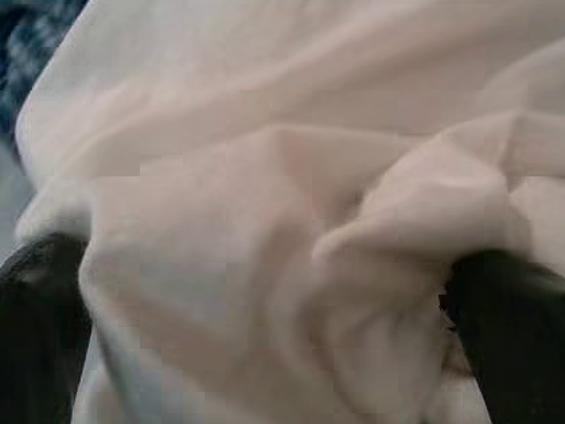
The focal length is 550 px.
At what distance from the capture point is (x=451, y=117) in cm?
10.9

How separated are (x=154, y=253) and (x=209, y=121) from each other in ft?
0.107

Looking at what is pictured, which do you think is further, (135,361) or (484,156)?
(484,156)

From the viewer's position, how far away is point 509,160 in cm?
10.3

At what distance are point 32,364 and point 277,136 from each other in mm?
55

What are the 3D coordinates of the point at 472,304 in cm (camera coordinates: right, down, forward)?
(3.1, 1.5, 9.1)

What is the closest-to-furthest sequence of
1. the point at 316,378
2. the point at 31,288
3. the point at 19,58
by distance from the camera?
the point at 31,288 < the point at 316,378 < the point at 19,58

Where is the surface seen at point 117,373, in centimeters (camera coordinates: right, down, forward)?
(-2.4, 2.4, 7.8)

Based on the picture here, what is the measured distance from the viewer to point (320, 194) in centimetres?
9.4

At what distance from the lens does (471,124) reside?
10.5 centimetres

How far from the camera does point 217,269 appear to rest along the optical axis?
0.262 ft

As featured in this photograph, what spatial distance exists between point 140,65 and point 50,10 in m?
0.090

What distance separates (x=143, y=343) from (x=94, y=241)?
0.65 inches

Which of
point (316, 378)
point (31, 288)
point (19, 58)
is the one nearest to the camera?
point (31, 288)

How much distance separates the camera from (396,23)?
0.356ft

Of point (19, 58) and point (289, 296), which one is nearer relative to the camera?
point (289, 296)

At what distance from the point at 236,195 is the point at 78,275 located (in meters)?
0.027

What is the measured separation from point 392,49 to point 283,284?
0.174 feet

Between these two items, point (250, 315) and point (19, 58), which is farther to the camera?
point (19, 58)

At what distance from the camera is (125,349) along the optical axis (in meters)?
0.076

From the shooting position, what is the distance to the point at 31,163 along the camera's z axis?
0.110 m

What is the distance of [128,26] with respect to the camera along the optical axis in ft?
0.372

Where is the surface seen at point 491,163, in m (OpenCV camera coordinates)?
(0.037, -0.008, 0.101)
